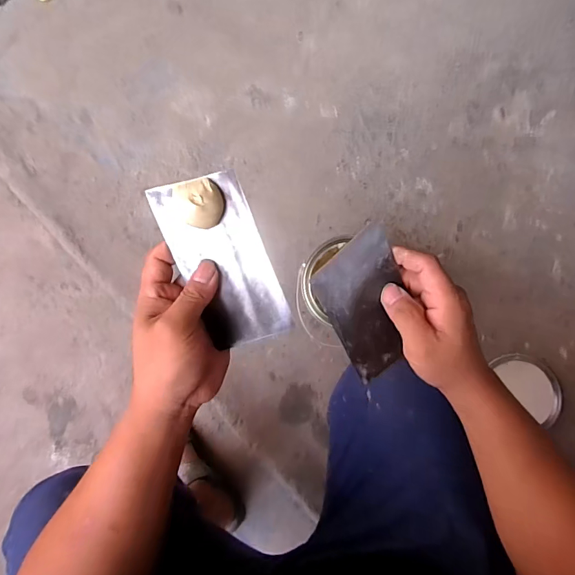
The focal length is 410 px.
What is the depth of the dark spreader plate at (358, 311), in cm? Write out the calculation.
Edges: (340, 248), (401, 357)
Real size ≈ 10.6 cm
Apparent size = √((401 − 340)² + (357 − 248)²) = 125 px
Depth = focal length × real size ÷ apparent size = 410 × 10.6 ÷ 125 = 34.8 cm
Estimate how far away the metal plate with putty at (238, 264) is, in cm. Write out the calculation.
Edges: (187, 180), (252, 341)
Real size ≈ 13.4 cm
Apparent size = √((252 − 187)² + (341 − 180)²) = 174 px
Depth = focal length × real size ÷ apparent size = 410 × 13.4 ÷ 174 = 31.6 cm
